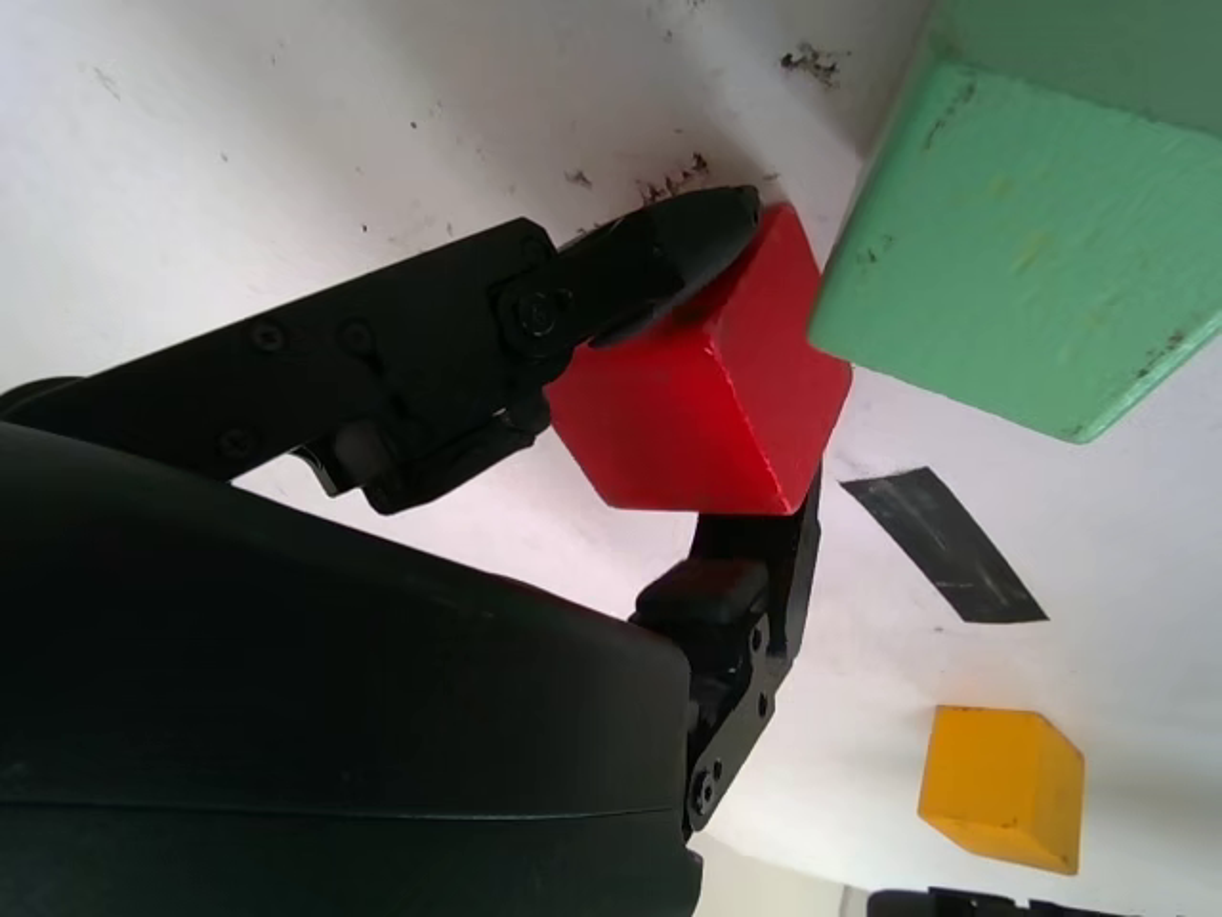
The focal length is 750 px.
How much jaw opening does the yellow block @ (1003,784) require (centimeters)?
6.2 cm
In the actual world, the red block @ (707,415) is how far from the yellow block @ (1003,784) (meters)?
0.253 m
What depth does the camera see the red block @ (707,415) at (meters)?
0.128 m
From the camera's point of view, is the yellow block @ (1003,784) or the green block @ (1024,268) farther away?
The yellow block
